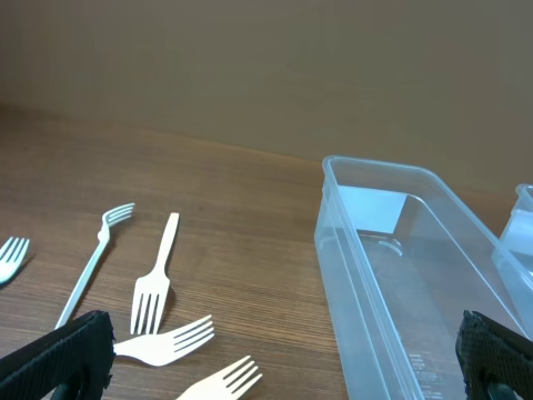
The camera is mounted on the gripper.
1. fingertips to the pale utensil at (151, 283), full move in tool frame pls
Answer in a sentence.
Using the gripper's own axes, the move from the fingertips to the pale utensil at (151, 283) is 11.9 cm left, 13.3 cm down and 18.1 cm forward.
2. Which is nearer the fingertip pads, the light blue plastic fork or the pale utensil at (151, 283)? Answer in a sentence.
Between the light blue plastic fork and the pale utensil at (151, 283), the end effector is closest to the pale utensil.
